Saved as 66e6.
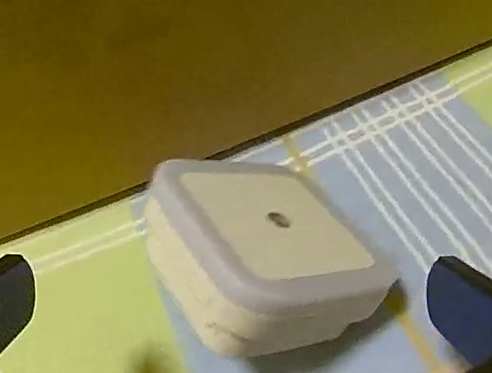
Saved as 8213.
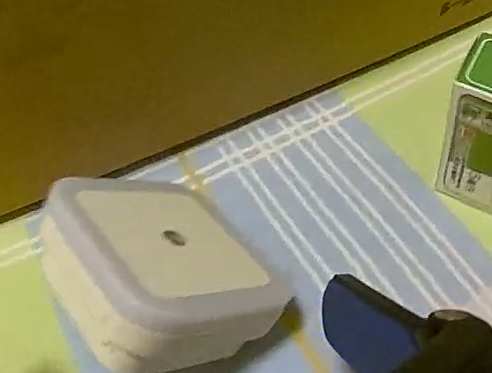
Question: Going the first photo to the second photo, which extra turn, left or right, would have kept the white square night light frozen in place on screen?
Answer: Left

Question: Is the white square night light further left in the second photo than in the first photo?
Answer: Yes

